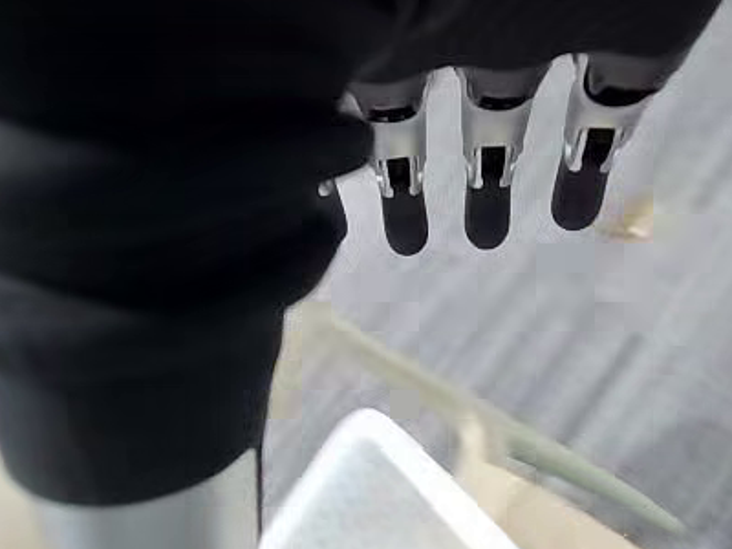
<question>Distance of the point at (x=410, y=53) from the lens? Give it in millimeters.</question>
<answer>81 millimeters</answer>
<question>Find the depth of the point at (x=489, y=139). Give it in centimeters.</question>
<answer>16.1 centimeters</answer>
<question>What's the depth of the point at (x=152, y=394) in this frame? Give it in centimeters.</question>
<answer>6.5 centimeters</answer>
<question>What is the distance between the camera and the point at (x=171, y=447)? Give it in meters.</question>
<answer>0.070 meters</answer>
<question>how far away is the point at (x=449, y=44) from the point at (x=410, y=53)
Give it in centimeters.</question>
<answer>0.5 centimeters</answer>
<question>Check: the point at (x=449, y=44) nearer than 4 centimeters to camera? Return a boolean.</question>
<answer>false</answer>
